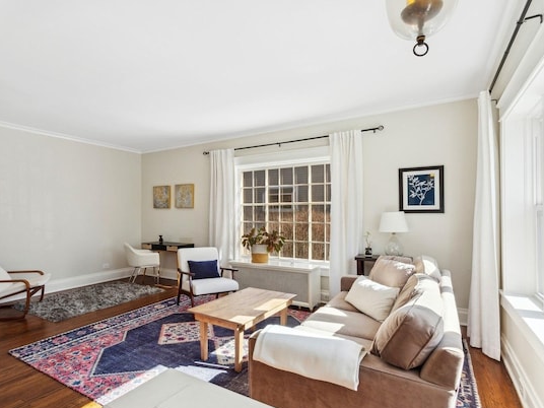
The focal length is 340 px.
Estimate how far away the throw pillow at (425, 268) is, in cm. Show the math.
Edges: (413, 260), (440, 271)
True size ≈ 26.0 cm
Size in the image = √((440 - 413)² + (271 - 260)²) = 29 px
Distance = focal length · true size / size in the image = 340 · 26.0 / 29 = 304.8 cm
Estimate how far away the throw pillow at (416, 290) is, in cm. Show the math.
Edges: (392, 307), (439, 288)
True size ≈ 36.5 cm
Size in the image = √((439 - 392)² + (307 - 288)²) = 51 px
Distance = focal length · true size / size in the image = 340 · 36.5 / 51 = 243.3 cm
